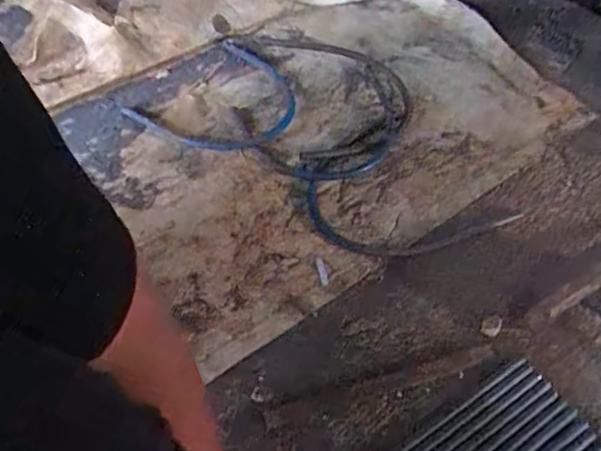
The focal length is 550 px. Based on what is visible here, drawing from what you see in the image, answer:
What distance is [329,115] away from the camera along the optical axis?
0.857m

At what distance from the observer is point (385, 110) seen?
34.41 inches

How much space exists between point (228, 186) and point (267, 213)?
74 mm

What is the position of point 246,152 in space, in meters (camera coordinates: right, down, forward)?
(-0.079, -0.108, 0.812)

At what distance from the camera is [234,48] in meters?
0.973

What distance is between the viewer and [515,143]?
0.851 m

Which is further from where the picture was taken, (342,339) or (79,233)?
(342,339)

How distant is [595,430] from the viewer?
1.974 ft

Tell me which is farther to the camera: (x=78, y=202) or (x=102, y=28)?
(x=102, y=28)

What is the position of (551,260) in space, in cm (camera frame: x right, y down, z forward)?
(32.5, 4.6, 72.8)

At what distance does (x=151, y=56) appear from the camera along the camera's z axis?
35.20 inches

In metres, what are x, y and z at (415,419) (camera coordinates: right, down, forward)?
(0.125, 0.210, 0.605)

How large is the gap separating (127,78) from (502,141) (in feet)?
1.972

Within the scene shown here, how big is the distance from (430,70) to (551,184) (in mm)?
274

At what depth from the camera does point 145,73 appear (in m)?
0.887

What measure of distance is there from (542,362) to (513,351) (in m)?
0.032

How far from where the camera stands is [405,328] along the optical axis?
0.680 meters

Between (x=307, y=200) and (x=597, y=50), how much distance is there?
71.2 cm

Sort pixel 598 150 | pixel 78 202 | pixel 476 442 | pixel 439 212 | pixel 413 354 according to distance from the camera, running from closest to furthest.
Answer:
pixel 78 202 < pixel 476 442 < pixel 413 354 < pixel 439 212 < pixel 598 150

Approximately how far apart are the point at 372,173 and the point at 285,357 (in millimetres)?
304

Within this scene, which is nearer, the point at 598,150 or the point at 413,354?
the point at 413,354

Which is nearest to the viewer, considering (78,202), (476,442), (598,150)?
(78,202)

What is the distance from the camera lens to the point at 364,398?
0.620m
